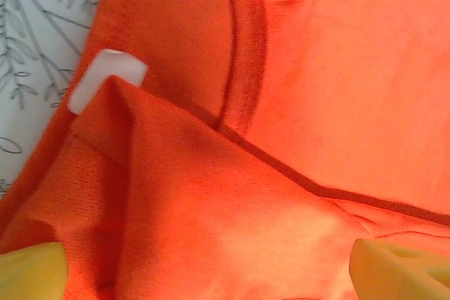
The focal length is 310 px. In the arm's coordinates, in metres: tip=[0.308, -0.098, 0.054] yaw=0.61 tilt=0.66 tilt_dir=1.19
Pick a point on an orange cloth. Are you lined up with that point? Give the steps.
Orange cloth: at (207, 196)
Where the gripper would land, going straight down: (173, 230)
Error right in the picture ≈ 0.015 m
Error up in the picture ≈ 0.010 m
Picture right, in the arm's axes = (cos(yaw), sin(yaw)) = (cos(0.61), sin(0.61)) = (0.820, 0.573)
Picture up, in the arm's axes = (-sin(yaw), cos(yaw)) = (-0.573, 0.820)
Move = error right × picture right + error up × picture up = 0.015 × (0.820, 0.573) + 0.010 × (-0.573, 0.820) = (0.007, 0.017) m
New position = tip + move = (0.308, -0.098) + (0.007, 0.017) = (0.315, -0.081) m
Length of the move = √(0.007² + 0.017²) = 0.018 m
Lined up (within 0.02 m)? 0.018 < 0.02, so yes
